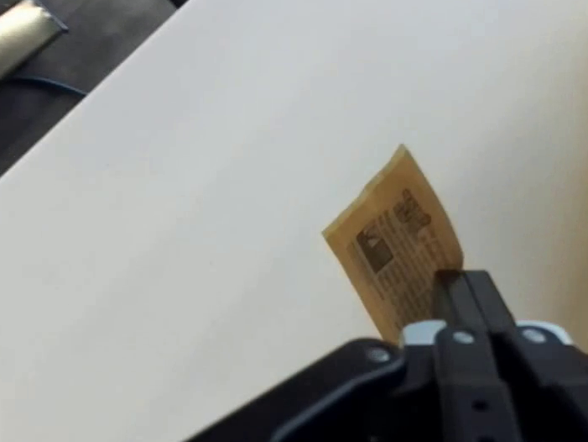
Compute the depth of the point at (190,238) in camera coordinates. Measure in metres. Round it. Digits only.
0.31

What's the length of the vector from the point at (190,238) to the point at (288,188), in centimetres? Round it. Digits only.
6

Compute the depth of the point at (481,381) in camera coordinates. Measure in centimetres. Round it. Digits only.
10

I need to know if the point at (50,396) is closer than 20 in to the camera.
Yes.

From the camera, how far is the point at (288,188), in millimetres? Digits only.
325

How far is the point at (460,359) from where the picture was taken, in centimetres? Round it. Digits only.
12

